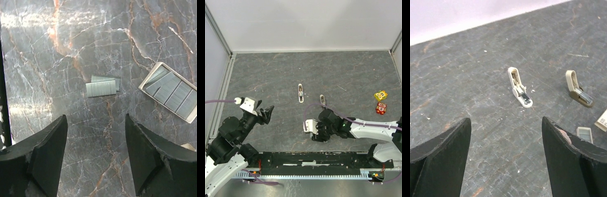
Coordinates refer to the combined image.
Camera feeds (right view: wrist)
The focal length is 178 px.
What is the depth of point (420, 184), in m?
0.063
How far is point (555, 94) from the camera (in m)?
0.488
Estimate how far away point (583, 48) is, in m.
0.604
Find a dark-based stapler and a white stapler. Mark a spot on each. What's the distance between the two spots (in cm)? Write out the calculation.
Dark-based stapler: at (579, 88), depth: about 46.8 cm
White stapler: at (520, 86), depth: about 47.3 cm
Gap across the image: about 15.7 cm
Depth gap = 47.3 - 46.8 = 0.5 cm
Distance = sqrt(gap across the image^2 + depth gap^2) = sqrt(15.7^2 + 0.5^2) = 15.7 cm
